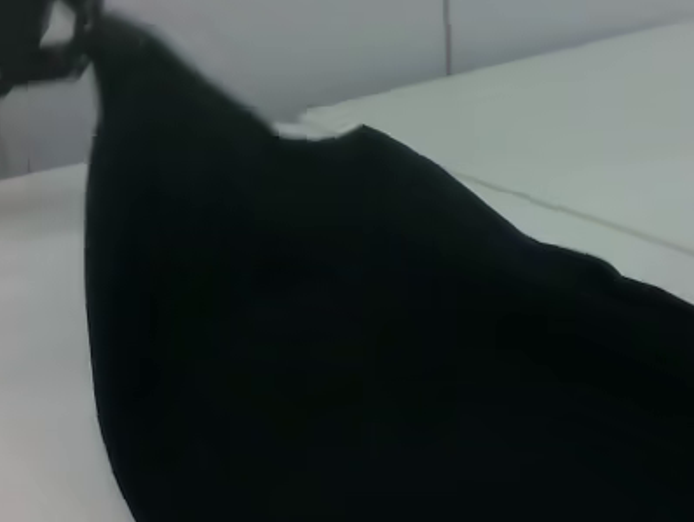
(1) I'd like the distance from the camera to pixel x=187, y=264. No need to be exact. Don't use digits.
Solution: Five hundred eighteen millimetres
(2) Which is nearer to the camera, would you say: pixel x=115, y=274 or pixel x=673, y=180?
Solution: Pixel x=115, y=274
(3) How far off is pixel x=300, y=61 from whoever took this picture? No need to be exact. Don't use digits.
Solution: Eight hundred ninety-three millimetres
(4) From this vantage point, how far off is pixel x=159, y=510? No need to be exact. Don't use digits.
Solution: Three hundred sixty-seven millimetres
(5) Estimate, in the real 3D scene, the distance from pixel x=300, y=61 to pixel x=673, y=180. No need to be exact. Don't use digits.
Solution: Three hundred seventy-three millimetres
(6) Give the depth of pixel x=473, y=177 relative to the camera. No need to be exact. Don't use digits.
Solution: Six hundred sixty-seven millimetres
(7) Measure how far pixel x=187, y=264 and pixel x=115, y=274 are from each other. No need to be exact. Don't use digits.
Solution: Thirty-seven millimetres
